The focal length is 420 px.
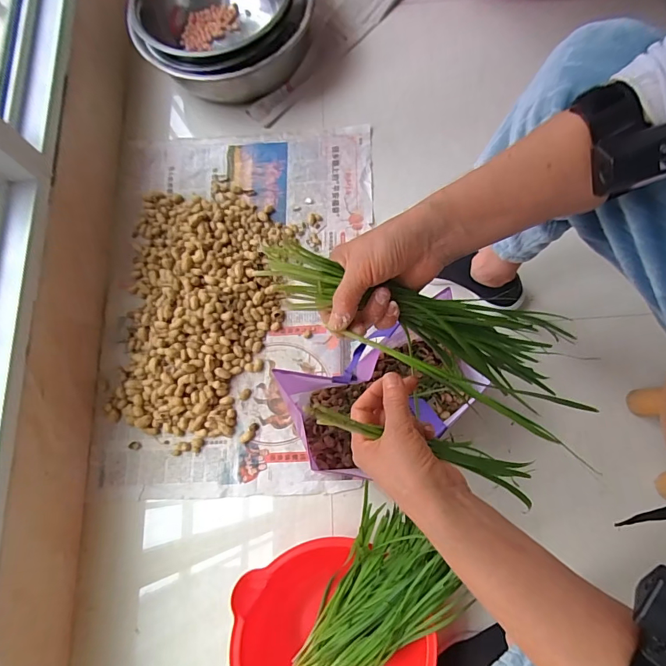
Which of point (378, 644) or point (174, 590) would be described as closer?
point (378, 644)

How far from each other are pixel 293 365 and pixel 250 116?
0.572 meters

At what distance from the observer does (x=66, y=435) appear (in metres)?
0.800

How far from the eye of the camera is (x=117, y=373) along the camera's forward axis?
2.872ft

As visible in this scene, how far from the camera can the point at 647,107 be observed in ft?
0.934

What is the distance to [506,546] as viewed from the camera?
252mm

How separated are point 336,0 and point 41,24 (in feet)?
2.064

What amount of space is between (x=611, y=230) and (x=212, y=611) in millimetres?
821

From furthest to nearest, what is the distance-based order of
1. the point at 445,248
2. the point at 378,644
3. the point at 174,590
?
the point at 174,590, the point at 378,644, the point at 445,248

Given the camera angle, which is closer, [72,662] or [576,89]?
[576,89]

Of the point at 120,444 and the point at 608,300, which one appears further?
the point at 120,444

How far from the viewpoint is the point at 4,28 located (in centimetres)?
98.9

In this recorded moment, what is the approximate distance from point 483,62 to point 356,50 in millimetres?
293

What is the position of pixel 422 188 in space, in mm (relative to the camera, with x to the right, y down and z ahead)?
(202, -306, 934)

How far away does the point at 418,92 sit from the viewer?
0.981 meters

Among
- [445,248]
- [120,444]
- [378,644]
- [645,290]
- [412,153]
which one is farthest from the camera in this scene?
[412,153]

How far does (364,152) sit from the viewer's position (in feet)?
3.111

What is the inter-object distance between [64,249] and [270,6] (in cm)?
66.7

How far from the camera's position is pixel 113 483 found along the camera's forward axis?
81.6cm

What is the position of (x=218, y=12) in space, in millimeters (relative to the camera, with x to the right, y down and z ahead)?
(-238, -700, 1064)

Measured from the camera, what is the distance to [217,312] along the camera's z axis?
0.832 metres

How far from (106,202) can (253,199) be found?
0.289 meters

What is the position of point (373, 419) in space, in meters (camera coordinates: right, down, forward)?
(0.036, 0.075, 0.350)
